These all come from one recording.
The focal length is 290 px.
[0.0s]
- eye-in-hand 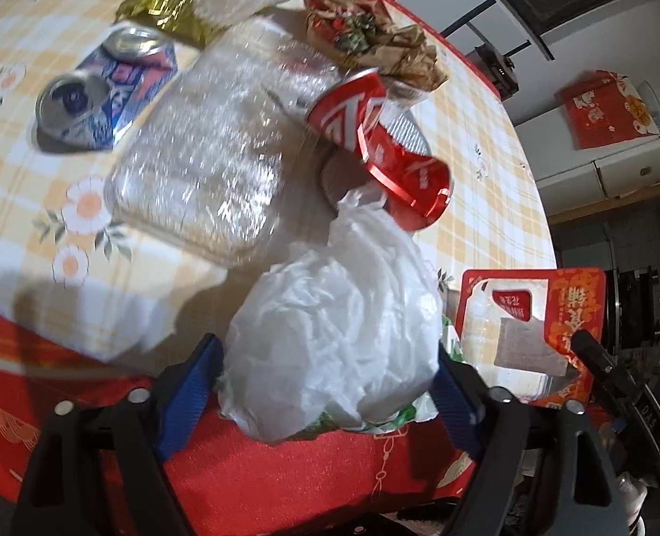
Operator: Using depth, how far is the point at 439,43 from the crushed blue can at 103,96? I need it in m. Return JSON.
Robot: {"value_m": 0.559}
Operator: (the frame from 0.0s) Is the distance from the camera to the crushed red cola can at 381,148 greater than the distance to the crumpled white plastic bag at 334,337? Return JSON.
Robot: {"value": true}
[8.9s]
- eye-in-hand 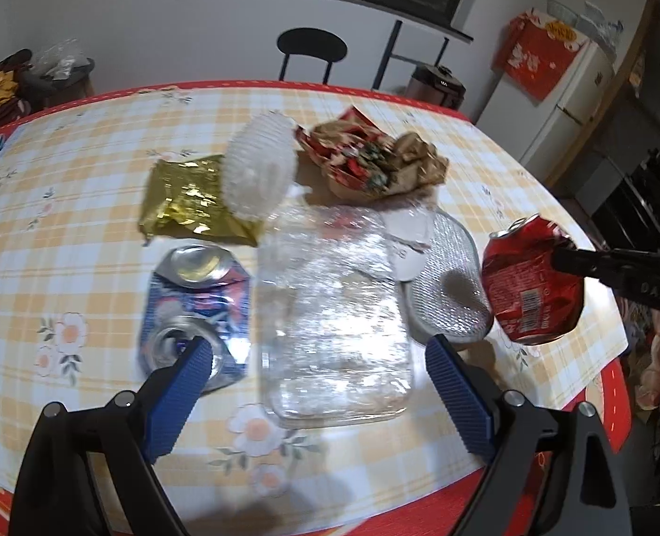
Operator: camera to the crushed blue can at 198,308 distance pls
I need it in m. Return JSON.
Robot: {"value_m": 0.201}
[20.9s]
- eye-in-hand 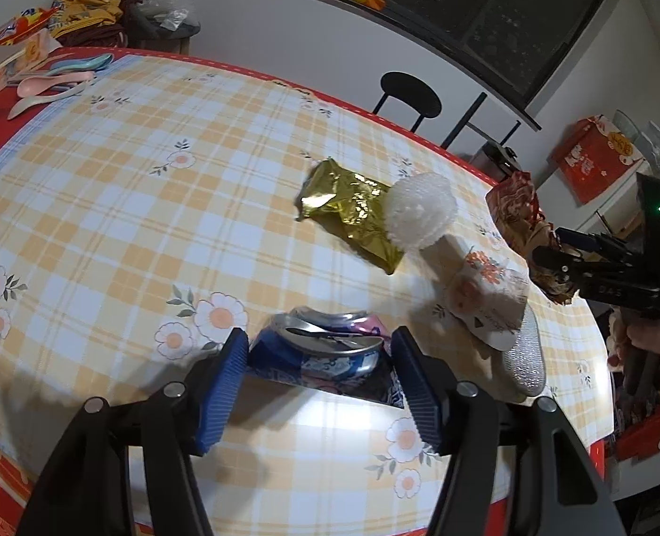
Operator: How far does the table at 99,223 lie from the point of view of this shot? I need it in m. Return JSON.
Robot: {"value_m": 0.186}
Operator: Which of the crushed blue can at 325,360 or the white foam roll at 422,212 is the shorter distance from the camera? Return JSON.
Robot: {"value": "crushed blue can"}
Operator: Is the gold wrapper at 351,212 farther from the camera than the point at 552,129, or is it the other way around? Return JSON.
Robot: {"value": "point at 552,129"}
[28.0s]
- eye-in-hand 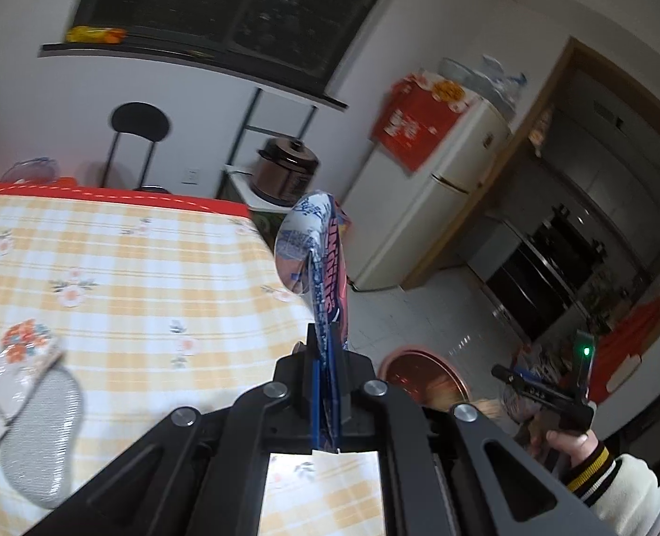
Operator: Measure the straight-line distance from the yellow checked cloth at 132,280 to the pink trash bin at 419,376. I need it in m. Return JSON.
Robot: {"value_m": 0.586}
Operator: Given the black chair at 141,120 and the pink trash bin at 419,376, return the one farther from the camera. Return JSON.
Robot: {"value": "black chair"}
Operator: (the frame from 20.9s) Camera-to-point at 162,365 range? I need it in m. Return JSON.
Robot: {"value_m": 0.160}
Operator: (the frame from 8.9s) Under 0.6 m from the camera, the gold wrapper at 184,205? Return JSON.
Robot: {"value": true}
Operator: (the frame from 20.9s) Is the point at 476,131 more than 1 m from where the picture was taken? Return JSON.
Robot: {"value": true}
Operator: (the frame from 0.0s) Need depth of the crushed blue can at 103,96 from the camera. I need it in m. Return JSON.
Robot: {"value_m": 0.112}
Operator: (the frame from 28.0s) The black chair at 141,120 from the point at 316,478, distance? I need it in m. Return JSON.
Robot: {"value_m": 1.037}
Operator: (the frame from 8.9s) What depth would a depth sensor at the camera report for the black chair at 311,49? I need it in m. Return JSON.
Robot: {"value_m": 0.791}
